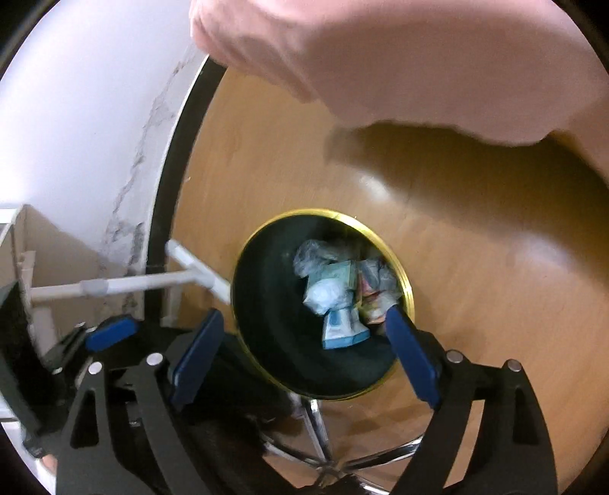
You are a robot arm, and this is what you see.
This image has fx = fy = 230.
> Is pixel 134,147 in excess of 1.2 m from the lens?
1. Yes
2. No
2
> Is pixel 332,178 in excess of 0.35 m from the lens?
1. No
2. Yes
2
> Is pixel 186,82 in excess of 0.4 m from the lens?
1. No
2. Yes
2
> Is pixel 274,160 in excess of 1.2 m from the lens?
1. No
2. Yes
1
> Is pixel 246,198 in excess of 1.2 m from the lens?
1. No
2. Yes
1
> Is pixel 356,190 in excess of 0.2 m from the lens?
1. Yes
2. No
1
